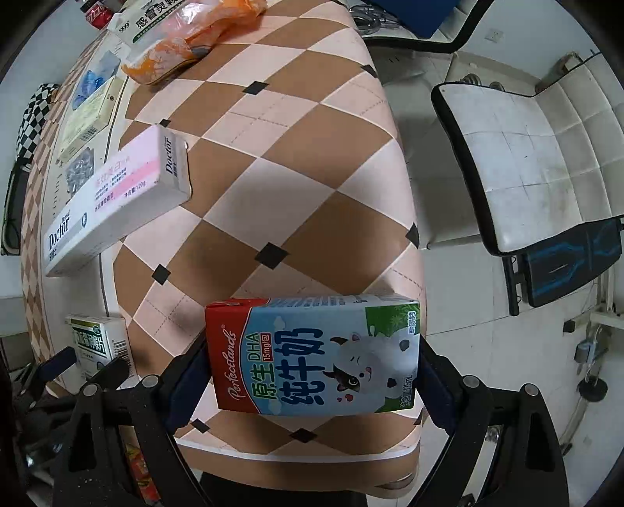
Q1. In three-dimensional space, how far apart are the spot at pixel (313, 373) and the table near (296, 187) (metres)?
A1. My estimate is 0.099 m.

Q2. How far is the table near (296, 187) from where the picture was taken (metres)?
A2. That's 0.134 m.

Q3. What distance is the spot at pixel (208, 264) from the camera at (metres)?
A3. It's about 0.143 m away.

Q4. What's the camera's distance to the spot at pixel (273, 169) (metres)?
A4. I'd say 0.136 m.

